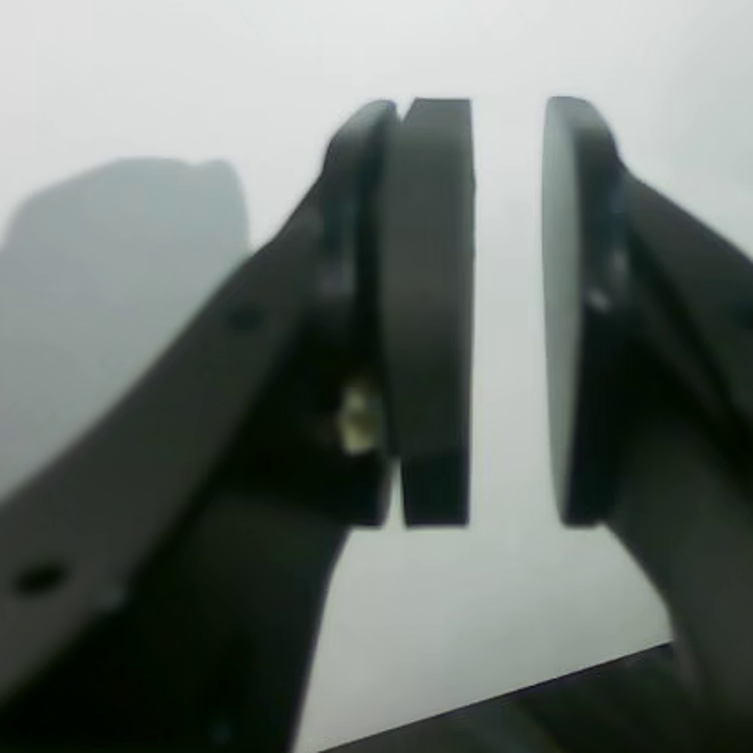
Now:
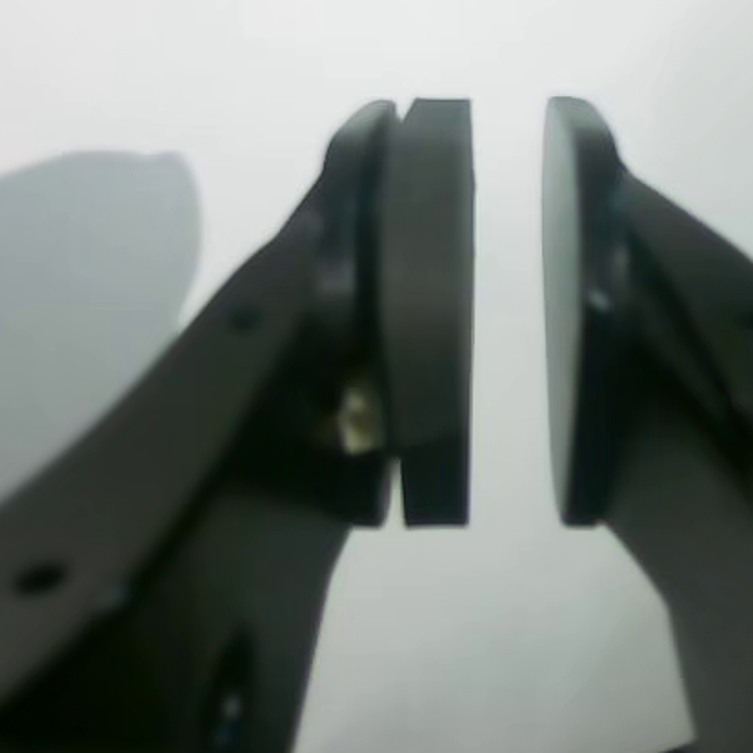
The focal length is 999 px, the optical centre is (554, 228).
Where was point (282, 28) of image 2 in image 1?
out of view
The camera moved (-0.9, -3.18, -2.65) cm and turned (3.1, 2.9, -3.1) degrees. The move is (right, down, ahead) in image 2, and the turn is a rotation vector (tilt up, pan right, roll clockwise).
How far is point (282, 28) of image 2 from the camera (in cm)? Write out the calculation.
Same point in image 1: out of view, so can't triangulate
Depth by eye ≈ 19.9 cm
